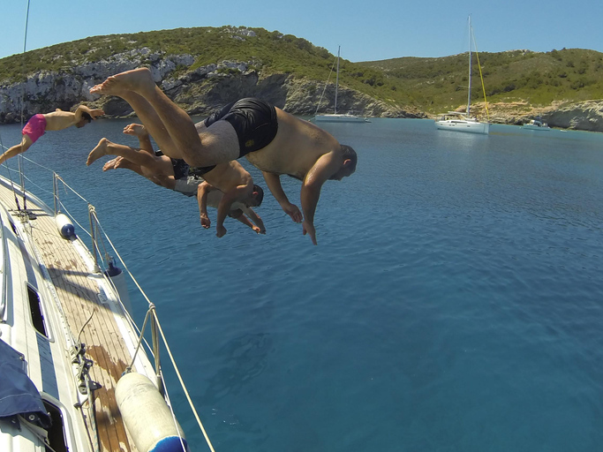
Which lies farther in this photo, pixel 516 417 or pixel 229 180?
pixel 516 417

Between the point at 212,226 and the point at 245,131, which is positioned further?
the point at 212,226

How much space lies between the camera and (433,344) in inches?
449

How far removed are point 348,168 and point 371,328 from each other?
23.0ft

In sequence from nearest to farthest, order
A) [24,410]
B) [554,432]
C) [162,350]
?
[24,410], [554,432], [162,350]

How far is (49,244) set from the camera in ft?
38.0

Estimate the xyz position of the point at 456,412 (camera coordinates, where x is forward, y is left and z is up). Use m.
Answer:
(9.04, -3.29, -3.98)

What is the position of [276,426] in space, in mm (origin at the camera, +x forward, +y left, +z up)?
(8302, 492, -3981)

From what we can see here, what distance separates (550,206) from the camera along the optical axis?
1017 inches

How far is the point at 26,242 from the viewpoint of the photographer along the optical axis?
10069 mm

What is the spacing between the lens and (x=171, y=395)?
8.95 metres

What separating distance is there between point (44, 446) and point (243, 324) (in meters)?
7.99

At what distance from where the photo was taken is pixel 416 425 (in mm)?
8625

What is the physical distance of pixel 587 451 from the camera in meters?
8.39

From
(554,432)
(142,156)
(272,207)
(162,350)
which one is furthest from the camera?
(272,207)

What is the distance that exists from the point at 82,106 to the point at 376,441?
837 cm

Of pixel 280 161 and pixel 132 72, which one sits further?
pixel 280 161

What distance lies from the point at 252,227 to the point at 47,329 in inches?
168

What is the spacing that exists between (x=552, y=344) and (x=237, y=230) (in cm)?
1343

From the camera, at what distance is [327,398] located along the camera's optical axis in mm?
9091

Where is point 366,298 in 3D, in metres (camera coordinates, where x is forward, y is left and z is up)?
(13.74, -2.13, -2.37)

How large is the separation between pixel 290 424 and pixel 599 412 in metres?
6.84

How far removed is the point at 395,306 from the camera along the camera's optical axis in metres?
13.3
